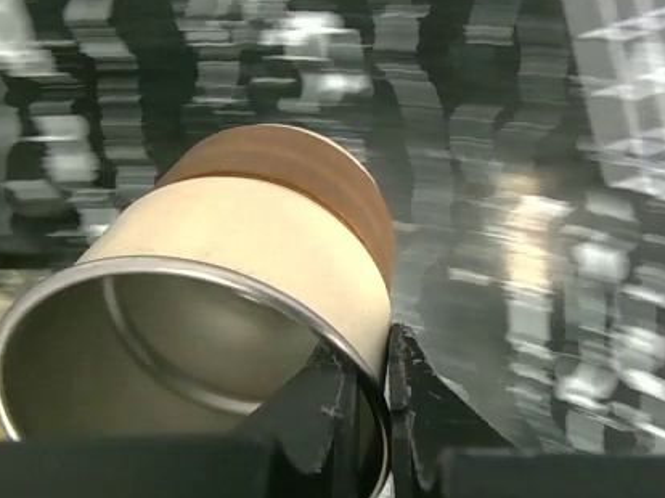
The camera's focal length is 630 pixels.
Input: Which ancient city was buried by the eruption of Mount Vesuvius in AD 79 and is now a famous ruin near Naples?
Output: Pompeii was buried by that eruption, as was nearby Herculaneum.
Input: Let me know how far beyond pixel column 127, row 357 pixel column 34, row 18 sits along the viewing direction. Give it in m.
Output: 0.118 m
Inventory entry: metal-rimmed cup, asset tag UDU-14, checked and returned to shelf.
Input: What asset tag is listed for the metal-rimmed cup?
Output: The asset tag listed is UDU-14.
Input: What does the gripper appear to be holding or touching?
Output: It appears to be gripping the wall of a cream and brown cup with a metal rim.
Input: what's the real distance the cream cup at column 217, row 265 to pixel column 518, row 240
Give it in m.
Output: 0.256 m
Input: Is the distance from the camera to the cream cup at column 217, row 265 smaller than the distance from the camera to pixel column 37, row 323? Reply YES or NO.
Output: YES
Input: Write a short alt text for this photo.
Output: Close-up from a gripper above a dark, shiny surface
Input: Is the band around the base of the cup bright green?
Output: No, it's brown.
